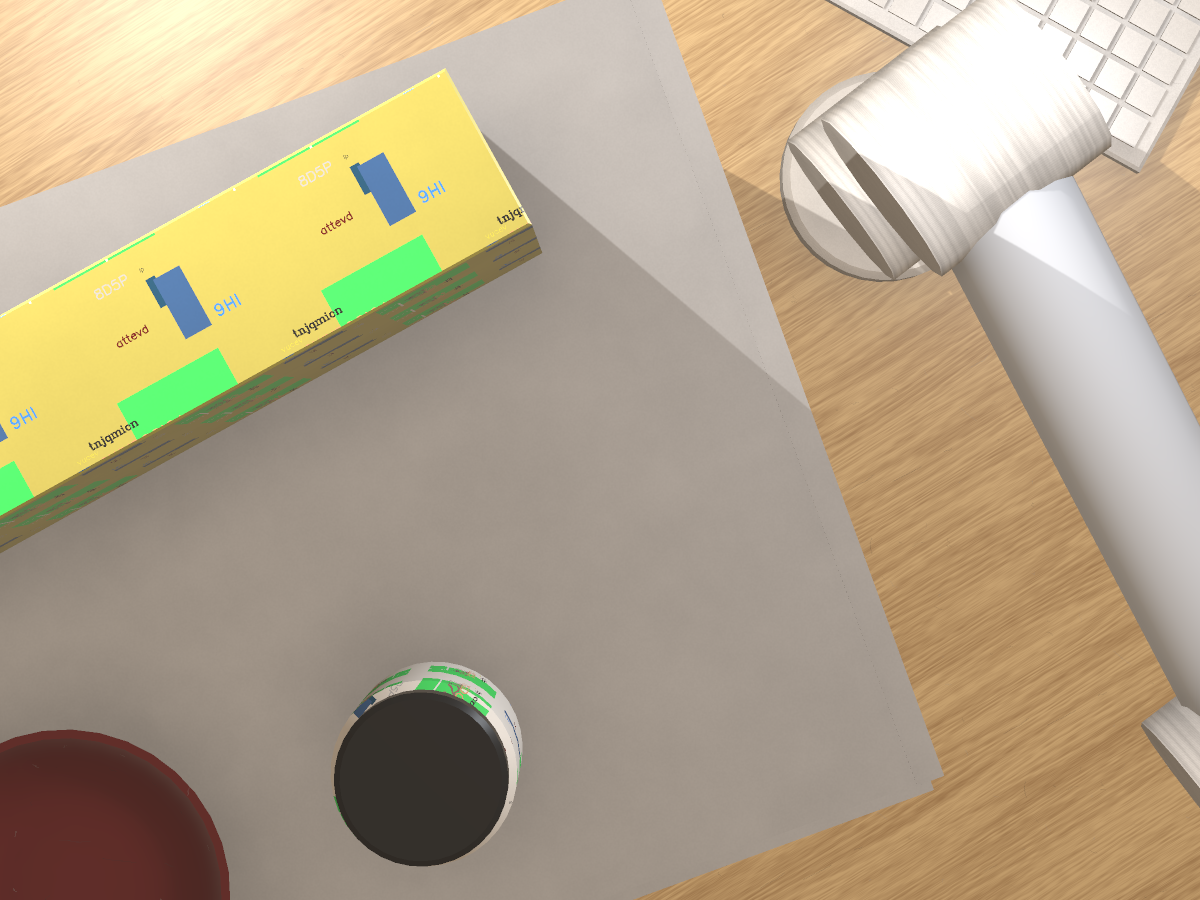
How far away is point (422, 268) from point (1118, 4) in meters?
0.887

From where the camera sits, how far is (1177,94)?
1.817 metres

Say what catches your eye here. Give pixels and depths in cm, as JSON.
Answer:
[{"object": "jar", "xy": [427, 764], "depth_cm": 109.9}]

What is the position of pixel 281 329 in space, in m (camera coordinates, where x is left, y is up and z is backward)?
(0.094, 0.035, -1.009)

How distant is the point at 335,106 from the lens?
120.2 cm

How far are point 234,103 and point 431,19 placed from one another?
11.4 centimetres

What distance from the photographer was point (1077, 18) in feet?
5.948

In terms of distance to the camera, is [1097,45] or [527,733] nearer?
[527,733]

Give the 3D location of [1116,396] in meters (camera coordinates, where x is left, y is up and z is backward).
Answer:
(-0.220, 0.023, -1.459)

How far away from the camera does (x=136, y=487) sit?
120.4 centimetres

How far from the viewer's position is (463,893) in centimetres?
120.6

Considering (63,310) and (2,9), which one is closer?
(63,310)

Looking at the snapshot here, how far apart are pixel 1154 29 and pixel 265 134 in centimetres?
74.5

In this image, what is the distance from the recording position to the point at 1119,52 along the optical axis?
1.813m

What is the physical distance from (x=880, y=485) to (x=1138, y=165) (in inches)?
8.58

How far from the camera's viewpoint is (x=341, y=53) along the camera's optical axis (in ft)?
6.004

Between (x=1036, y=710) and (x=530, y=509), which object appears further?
(x=1036, y=710)

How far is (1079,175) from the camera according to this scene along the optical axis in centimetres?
183.1
